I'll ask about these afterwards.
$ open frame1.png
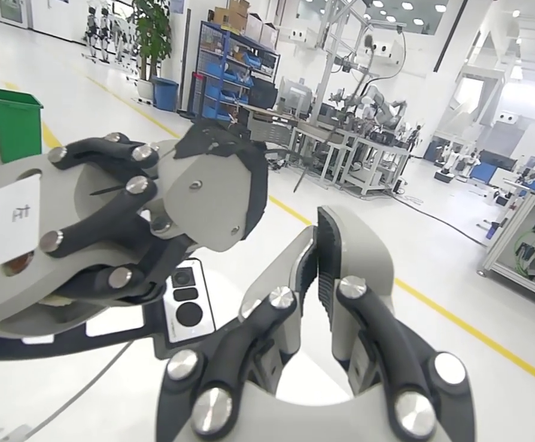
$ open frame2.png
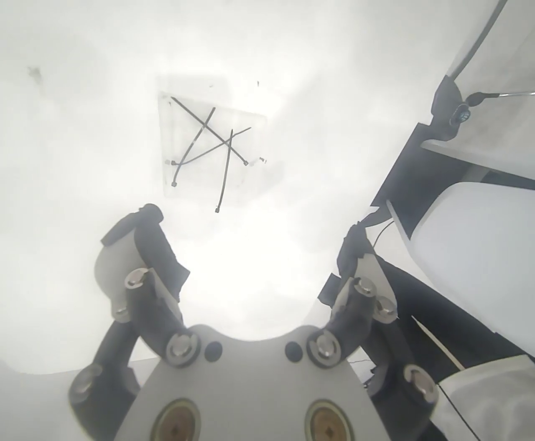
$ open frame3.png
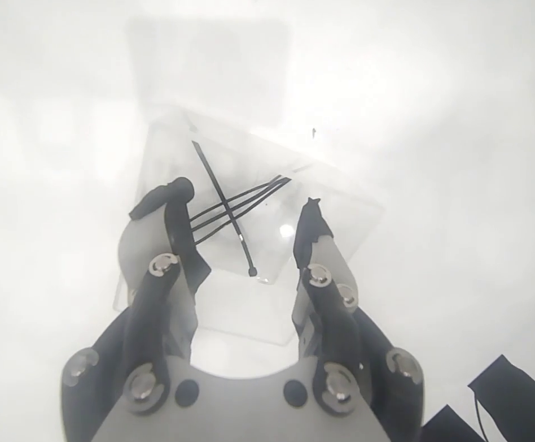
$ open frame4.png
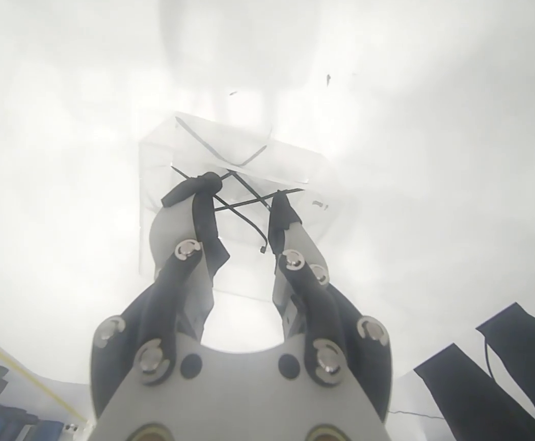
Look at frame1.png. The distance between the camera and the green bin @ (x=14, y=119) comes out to 6.8 feet.
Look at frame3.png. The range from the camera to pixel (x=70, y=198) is 0.4 feet.
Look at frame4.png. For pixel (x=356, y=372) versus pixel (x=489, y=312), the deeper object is pixel (x=489, y=312).
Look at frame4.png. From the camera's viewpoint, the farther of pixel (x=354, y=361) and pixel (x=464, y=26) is pixel (x=464, y=26).
